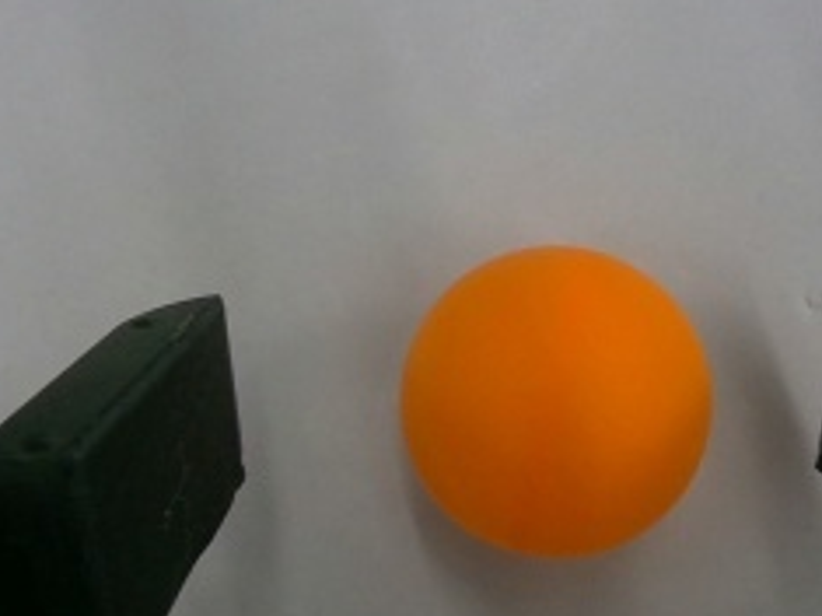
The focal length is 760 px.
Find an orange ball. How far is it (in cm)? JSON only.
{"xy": [554, 400], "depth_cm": 8.7}
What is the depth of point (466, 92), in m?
0.13
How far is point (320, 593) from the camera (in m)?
0.12
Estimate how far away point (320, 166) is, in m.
0.13
